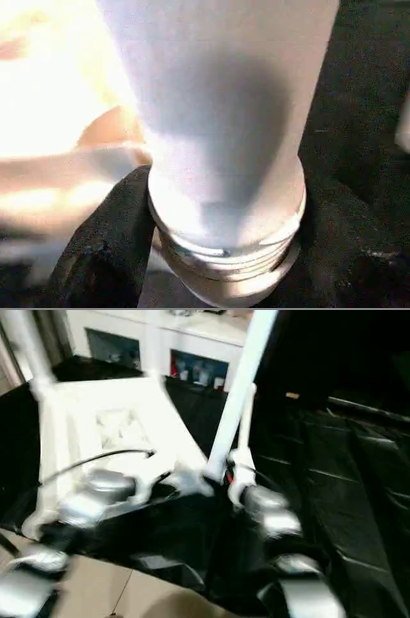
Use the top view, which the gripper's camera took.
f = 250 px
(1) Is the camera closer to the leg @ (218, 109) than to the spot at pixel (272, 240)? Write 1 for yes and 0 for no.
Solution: 1
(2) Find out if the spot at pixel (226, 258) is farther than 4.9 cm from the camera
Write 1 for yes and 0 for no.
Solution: 1
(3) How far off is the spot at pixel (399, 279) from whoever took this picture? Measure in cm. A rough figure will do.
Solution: It's about 5 cm away.
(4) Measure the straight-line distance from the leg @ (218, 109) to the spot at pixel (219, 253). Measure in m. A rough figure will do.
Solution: That's roughly 0.05 m.
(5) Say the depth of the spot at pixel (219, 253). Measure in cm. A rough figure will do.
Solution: Looks like 8 cm.
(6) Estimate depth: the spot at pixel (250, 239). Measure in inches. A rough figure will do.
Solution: About 3 in from the camera.
